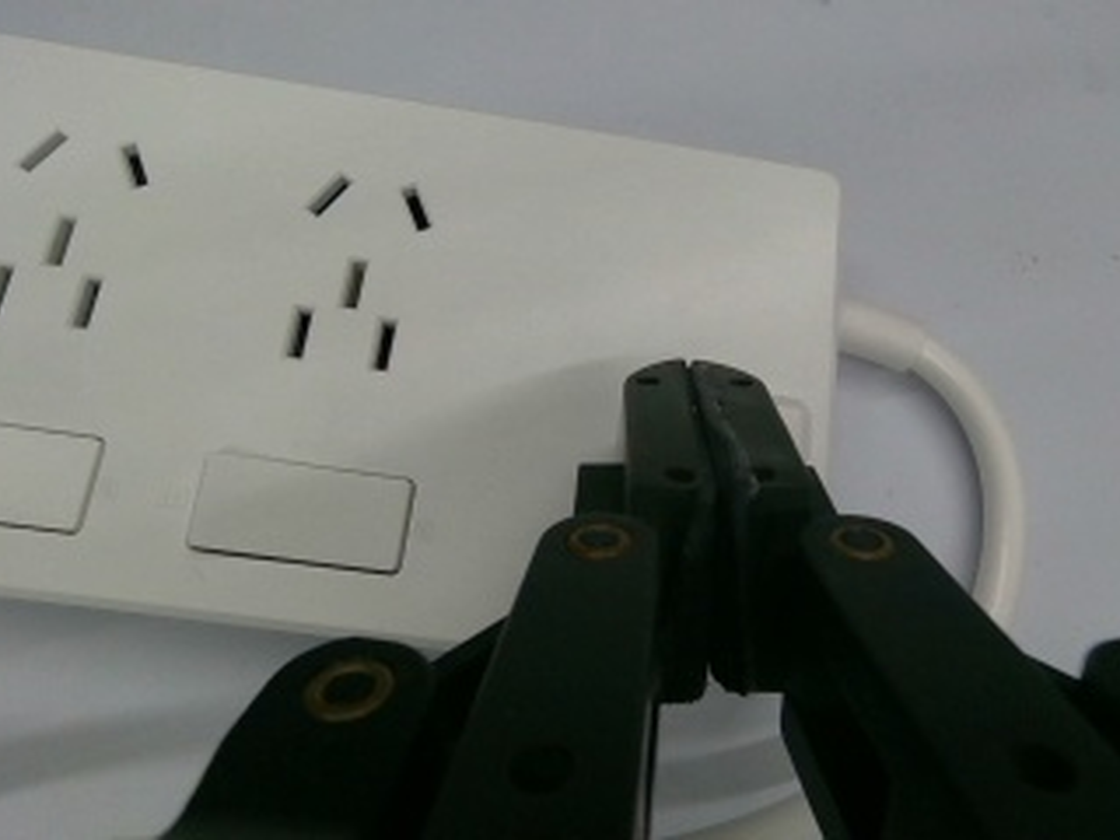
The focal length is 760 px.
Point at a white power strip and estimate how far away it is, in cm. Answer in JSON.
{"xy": [285, 306], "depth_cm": 11.5}
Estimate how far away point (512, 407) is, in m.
0.115
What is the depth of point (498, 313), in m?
0.118
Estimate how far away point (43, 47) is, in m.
0.121
